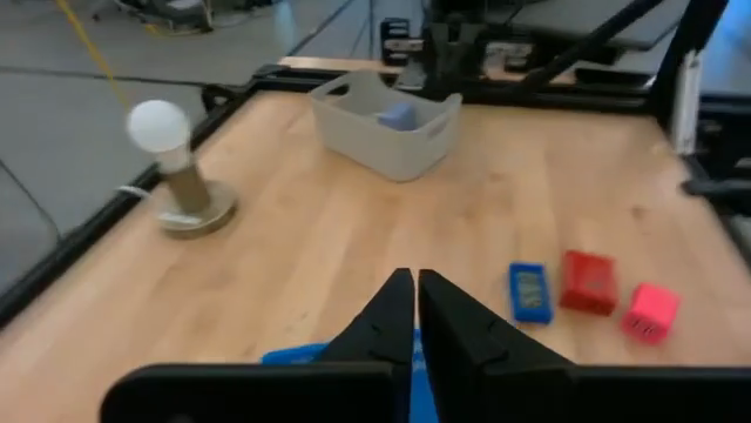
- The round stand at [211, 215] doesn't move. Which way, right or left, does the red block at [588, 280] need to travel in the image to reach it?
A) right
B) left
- B)
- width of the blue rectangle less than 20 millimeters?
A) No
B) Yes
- A)
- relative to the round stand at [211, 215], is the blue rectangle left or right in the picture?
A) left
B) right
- B)
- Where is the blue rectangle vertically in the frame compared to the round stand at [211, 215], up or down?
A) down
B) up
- A)
